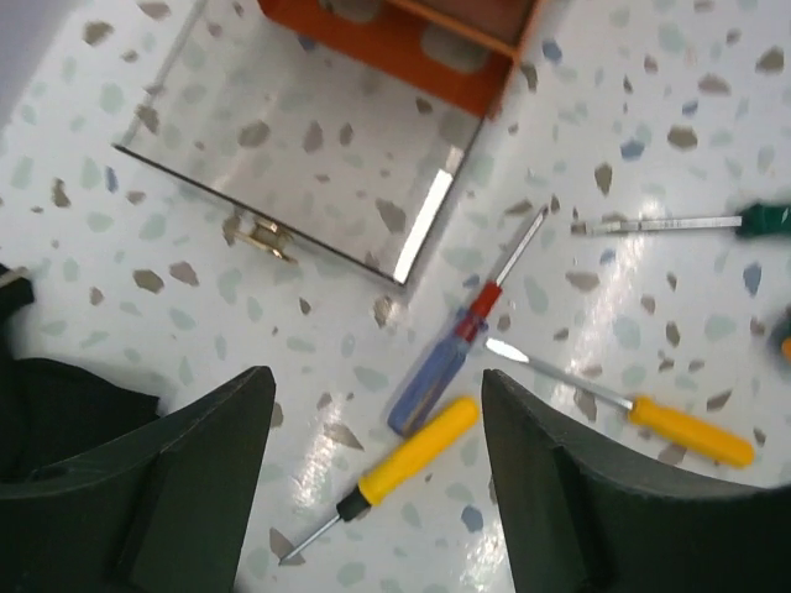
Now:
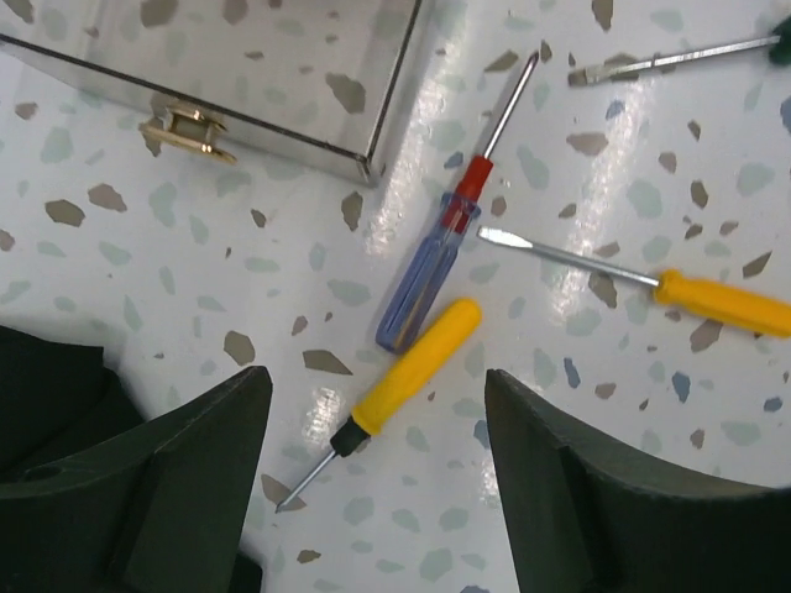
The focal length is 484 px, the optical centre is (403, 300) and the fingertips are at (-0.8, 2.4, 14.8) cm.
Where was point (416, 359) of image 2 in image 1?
[419, 444]
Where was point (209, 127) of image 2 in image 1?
[281, 237]
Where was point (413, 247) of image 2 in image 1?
[428, 348]
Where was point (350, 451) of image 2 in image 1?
[351, 517]
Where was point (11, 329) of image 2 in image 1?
[86, 370]
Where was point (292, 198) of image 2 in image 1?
[334, 293]
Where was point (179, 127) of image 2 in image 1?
[258, 234]
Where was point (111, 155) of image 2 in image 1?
[195, 240]
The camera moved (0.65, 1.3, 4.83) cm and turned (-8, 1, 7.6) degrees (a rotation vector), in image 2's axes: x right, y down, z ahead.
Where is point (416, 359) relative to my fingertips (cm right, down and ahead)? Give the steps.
Same point in image 1: (419, 444)
Lens distortion: small, but the shift is too small to rely on once the turn is undone
Depth ~ 23.2 cm
Right of the camera = (x - centre x) * depth / focal length = (416 - 403) * 23.2 / 484 = 0.6 cm
Down from the camera = (y - centre y) * depth / focal length = (359 - 300) * 23.2 / 484 = 2.8 cm
From the fingertips = (right, down, depth) - fingertips = (0.6, 2.8, 23.2) - (-0.8, 2.4, 14.8) = (1.4, 0.4, 8.4) cm
Between the fingers? no
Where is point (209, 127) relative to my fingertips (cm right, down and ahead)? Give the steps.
Same point in image 1: (281, 237)
Lens distortion: small
With the camera's turn undone = (281, 237) rotated by (8, -1, -7.6) degrees = (257, 184)
Shift in y = 184 - 127 = 57 px
Pixels from centre = 184 - 300 = -116 px
Depth = (focal length * move down - pixels from centre * move ahead) / shift = (484 * 1.3 - (-116) * 4.83) / 57 = (629.2 - (-560.28)) / 57 = 1189.48 / 57 = 20.9 cm
Right of the camera = (x - centre x) * depth / focal length = (209 - 403) * 20.9 / 484 = -8.4 cm
Down from the camera = (y - centre y) * depth / focal length = (127 - 300) * 20.9 / 484 = -7.5 cm
From the fingertips = (right, down, depth) - fingertips = (-8.4, -7.5, 20.9) - (-0.8, 2.4, 14.8) = (-7.6, -9.9, 6.1) cm
Between the fingers? no
